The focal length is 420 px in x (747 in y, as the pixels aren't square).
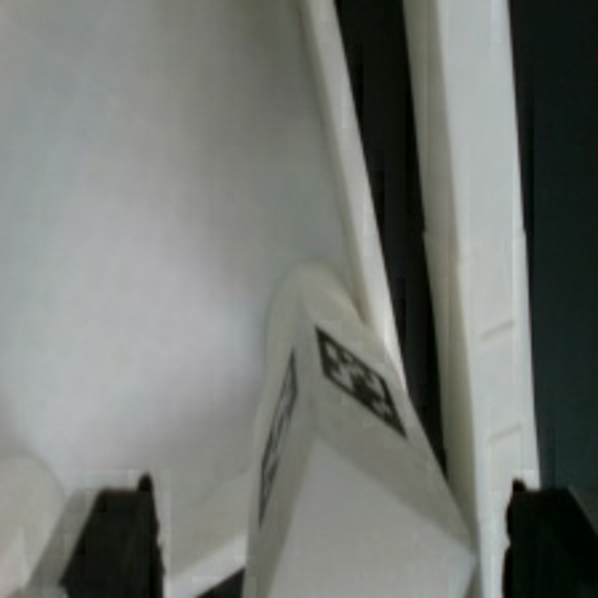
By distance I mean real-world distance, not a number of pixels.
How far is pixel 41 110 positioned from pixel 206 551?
98 millimetres

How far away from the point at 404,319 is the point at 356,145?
0.180ft

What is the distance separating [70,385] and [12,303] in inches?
0.98

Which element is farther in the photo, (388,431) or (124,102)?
(124,102)

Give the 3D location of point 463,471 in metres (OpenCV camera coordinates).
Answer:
(0.057, 0.036, 0.152)

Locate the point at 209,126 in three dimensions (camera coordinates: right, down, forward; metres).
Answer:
(-0.032, -0.032, 0.144)

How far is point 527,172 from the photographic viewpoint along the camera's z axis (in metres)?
0.156

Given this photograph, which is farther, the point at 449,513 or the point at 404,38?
the point at 404,38

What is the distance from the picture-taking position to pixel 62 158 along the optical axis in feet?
0.464

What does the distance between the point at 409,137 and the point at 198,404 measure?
0.095 metres

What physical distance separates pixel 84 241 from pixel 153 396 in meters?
0.039

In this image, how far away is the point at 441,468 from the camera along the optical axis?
171 millimetres

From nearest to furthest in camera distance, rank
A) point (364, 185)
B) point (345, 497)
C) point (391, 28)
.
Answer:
point (345, 497) < point (364, 185) < point (391, 28)

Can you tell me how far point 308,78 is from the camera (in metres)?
0.144

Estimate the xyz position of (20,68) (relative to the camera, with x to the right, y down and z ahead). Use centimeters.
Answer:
(-9.2, -4.1, 13.6)

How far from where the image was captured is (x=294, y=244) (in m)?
0.152

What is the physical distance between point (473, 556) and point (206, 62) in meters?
0.116

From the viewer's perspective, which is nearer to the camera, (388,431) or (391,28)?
(388,431)

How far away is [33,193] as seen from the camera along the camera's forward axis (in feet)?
0.467

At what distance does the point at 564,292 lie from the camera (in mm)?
164

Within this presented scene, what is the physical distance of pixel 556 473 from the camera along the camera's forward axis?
0.175m

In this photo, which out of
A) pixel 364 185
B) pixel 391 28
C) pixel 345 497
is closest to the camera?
pixel 345 497

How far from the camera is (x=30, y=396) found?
0.153 m
